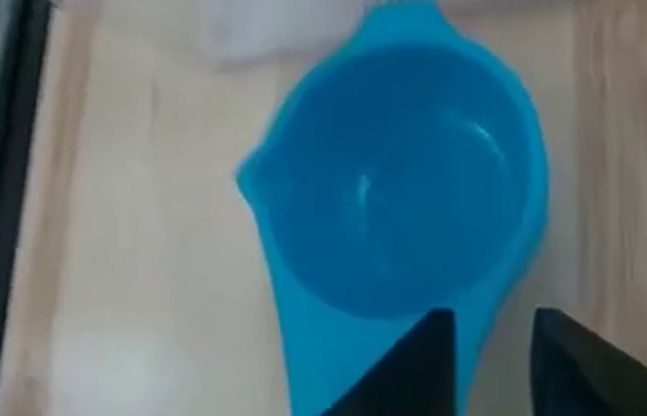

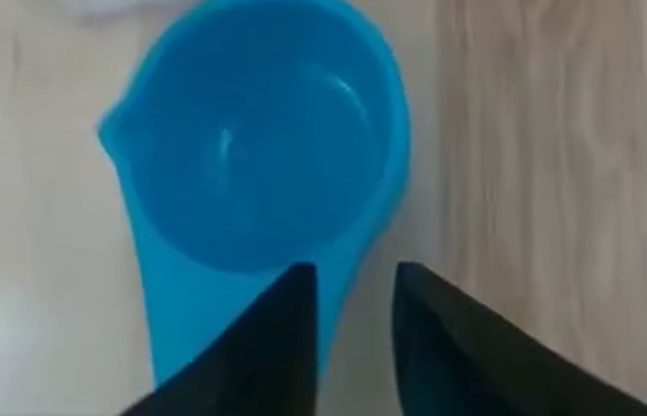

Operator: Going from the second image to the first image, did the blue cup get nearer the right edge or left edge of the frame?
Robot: right edge
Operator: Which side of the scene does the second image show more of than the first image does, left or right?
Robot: right
